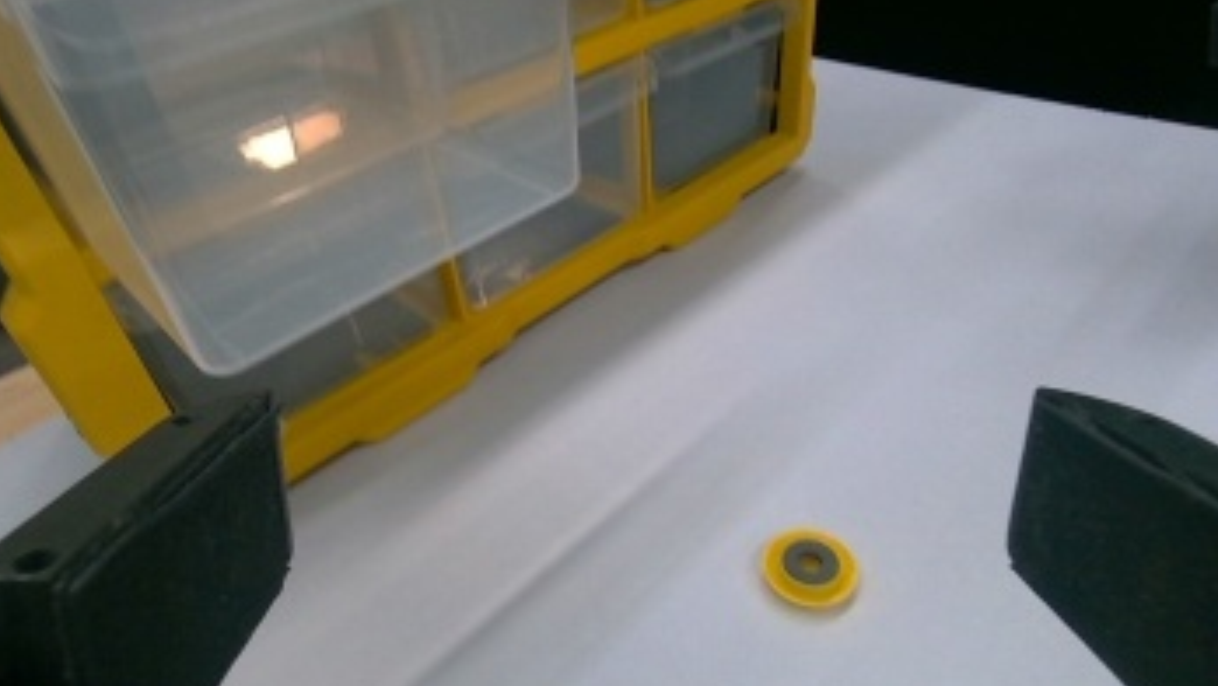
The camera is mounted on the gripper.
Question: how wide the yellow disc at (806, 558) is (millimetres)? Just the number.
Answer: 28

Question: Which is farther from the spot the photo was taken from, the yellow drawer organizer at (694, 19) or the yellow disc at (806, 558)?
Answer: yellow drawer organizer

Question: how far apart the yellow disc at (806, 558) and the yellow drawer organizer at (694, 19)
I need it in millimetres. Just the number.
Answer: 248

